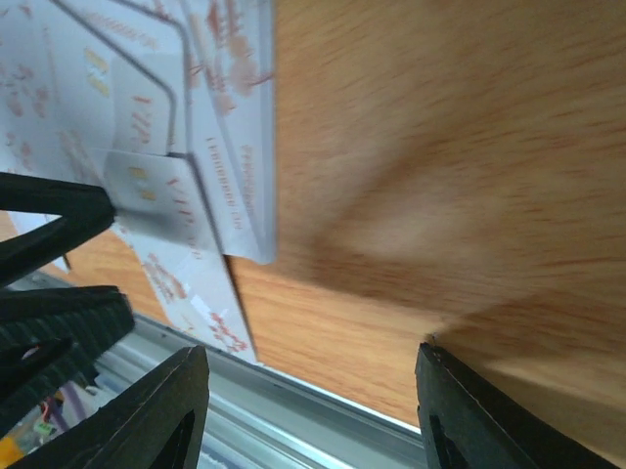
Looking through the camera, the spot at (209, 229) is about 11.9cm away.
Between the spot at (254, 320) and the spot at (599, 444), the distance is 9.7cm.
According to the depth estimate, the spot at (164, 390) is 7.3cm from the camera.
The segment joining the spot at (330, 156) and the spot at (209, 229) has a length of 5.3cm.
